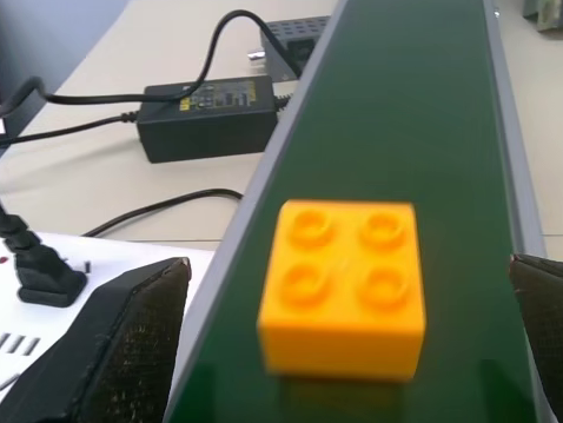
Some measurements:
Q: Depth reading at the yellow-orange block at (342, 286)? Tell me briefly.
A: 96 mm.
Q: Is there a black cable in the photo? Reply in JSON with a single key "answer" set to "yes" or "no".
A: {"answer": "yes"}
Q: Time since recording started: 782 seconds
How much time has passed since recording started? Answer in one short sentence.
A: It has been 782 seconds since recording started.
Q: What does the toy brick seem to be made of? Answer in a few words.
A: Shiny plastic
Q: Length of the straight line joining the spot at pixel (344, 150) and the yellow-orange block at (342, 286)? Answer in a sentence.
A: It comes to 90 mm.
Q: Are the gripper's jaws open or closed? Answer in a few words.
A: Open
